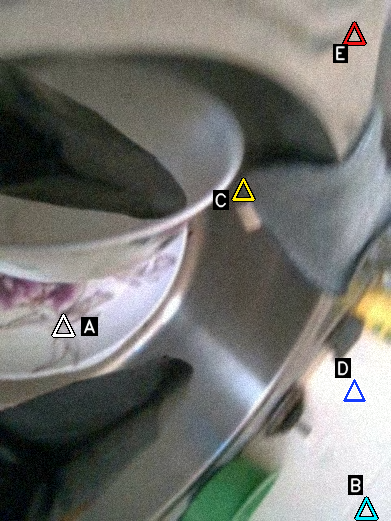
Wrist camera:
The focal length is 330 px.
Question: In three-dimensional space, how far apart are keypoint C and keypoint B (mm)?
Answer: 385 millimetres

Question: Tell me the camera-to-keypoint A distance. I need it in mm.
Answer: 276 millimetres

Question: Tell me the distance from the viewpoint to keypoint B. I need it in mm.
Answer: 376 millimetres

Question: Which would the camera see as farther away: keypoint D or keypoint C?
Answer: Keypoint D

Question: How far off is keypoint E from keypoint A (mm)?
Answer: 272 millimetres

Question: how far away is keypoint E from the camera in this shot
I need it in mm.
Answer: 146 millimetres

